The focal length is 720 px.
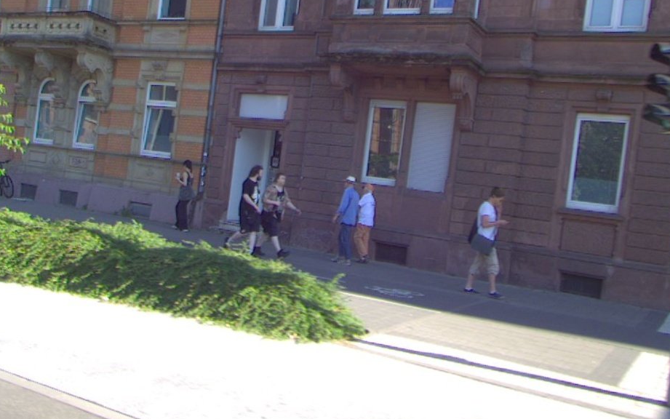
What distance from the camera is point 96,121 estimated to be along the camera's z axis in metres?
24.6

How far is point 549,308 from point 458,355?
5185mm

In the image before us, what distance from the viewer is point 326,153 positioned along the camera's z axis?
55.7 feet

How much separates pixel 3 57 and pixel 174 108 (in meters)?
6.14

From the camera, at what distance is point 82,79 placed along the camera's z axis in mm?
21267

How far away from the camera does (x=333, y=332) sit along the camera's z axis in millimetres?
7583

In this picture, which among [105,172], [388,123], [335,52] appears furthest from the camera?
[388,123]

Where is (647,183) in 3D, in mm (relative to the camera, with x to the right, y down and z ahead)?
(5949, -484, 14014)

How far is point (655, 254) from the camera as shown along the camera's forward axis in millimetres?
13921

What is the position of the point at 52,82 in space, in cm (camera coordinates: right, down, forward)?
(-903, -390, 2247)

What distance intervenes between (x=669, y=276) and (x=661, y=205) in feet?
4.25

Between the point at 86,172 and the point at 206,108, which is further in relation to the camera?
the point at 86,172

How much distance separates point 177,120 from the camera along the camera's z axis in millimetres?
19225

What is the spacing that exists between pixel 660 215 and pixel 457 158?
4.07 m

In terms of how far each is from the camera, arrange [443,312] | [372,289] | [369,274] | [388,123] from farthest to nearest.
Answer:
1. [388,123]
2. [369,274]
3. [372,289]
4. [443,312]

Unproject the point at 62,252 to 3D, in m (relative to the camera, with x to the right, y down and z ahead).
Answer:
(-3.33, 0.50, 8.58)

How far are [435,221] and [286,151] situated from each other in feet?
14.0

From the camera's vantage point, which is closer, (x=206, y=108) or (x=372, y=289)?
(x=372, y=289)

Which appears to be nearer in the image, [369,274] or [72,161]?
[369,274]

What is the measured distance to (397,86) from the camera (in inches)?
637

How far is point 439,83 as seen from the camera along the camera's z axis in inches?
619

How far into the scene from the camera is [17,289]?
8140mm

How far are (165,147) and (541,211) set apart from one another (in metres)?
10.4
